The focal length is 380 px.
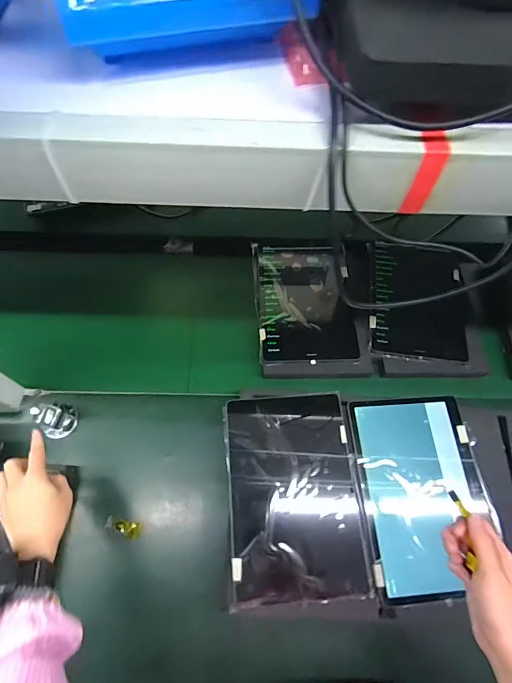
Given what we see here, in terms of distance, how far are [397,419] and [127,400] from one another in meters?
0.413

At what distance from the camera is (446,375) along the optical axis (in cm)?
60.1

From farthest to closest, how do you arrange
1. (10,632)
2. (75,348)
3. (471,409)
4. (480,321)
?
(75,348) > (480,321) > (471,409) > (10,632)

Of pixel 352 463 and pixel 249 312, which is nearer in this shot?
pixel 352 463

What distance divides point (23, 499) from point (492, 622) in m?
0.459

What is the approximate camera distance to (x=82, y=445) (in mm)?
584

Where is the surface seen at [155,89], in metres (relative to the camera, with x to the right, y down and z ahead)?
(-0.069, -0.174, 0.264)

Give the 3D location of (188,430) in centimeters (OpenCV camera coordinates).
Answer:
(-10.7, 14.1, 60.7)

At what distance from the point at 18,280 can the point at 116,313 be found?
168mm

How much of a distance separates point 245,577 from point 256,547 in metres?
0.035

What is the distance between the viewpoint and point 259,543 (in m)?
0.473

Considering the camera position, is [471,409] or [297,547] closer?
[297,547]

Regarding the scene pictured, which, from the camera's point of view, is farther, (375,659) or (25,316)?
(25,316)

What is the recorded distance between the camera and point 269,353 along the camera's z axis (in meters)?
0.629

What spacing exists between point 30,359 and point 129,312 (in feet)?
0.617

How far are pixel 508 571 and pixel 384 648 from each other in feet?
1.013

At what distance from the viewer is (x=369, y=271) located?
67.7 cm

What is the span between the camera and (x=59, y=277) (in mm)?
686

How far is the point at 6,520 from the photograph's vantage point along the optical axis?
395 mm

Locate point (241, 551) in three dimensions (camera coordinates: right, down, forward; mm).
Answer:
(-18, 257, 467)

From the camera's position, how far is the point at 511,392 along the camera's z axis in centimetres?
59.5

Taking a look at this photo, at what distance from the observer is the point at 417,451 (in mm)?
522

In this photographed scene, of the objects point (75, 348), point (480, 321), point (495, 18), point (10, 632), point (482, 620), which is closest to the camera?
point (495, 18)
